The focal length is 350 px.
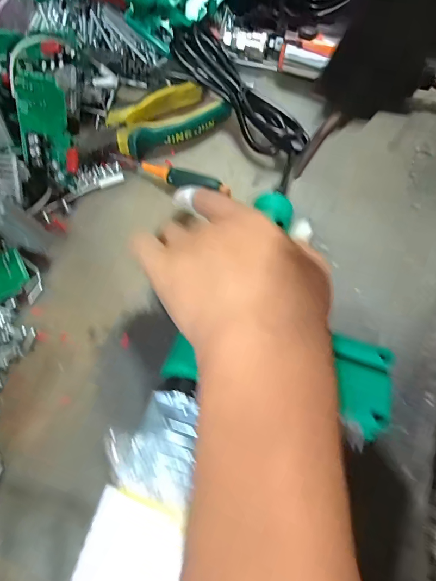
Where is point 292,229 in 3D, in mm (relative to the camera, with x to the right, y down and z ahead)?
(52, -42, 248)

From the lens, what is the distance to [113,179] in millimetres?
298

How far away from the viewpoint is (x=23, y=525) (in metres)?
0.181

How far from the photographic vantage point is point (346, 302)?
254 millimetres

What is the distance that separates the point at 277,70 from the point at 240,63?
0.137 feet

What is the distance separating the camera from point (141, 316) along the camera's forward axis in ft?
0.764

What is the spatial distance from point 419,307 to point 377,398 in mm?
111

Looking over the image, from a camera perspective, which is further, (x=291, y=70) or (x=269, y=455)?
(x=291, y=70)

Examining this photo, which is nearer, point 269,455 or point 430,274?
point 269,455

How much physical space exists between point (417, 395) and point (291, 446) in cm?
14.6

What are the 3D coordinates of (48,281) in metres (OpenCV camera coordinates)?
(-0.122, -0.006, 0.252)

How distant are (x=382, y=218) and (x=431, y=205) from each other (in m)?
0.049

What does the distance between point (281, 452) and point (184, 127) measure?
0.291m

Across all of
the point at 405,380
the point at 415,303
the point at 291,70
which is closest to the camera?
the point at 405,380

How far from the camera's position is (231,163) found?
0.318 meters

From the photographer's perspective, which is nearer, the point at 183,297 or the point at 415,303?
the point at 183,297

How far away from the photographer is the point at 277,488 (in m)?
0.107

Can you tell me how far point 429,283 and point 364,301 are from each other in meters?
0.056

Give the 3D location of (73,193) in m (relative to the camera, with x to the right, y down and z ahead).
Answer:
(-0.118, -0.079, 0.291)

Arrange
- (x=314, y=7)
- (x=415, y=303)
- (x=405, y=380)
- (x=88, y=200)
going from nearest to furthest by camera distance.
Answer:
1. (x=405, y=380)
2. (x=415, y=303)
3. (x=88, y=200)
4. (x=314, y=7)

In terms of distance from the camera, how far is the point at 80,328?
235 mm

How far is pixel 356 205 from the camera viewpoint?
0.997ft

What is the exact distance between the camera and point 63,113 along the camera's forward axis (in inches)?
11.20
